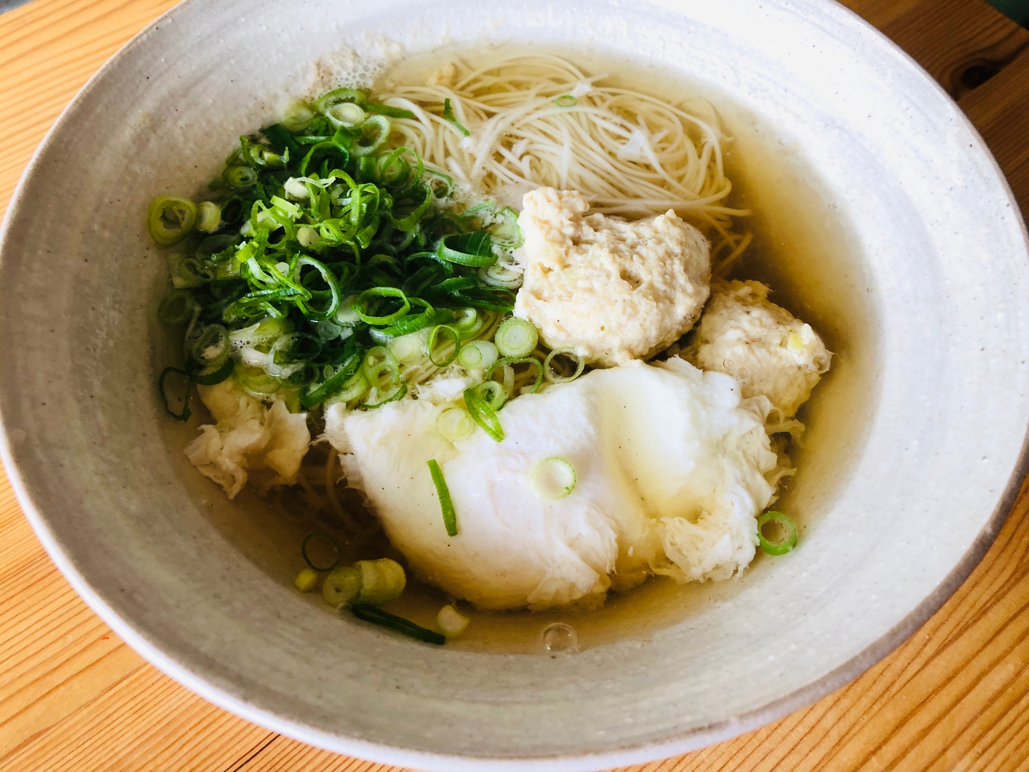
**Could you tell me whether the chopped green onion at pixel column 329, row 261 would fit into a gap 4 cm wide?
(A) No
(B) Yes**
A

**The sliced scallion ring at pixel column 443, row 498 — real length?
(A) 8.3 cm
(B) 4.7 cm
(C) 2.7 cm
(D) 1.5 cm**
D

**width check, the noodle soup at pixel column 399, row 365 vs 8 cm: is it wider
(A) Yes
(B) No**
A

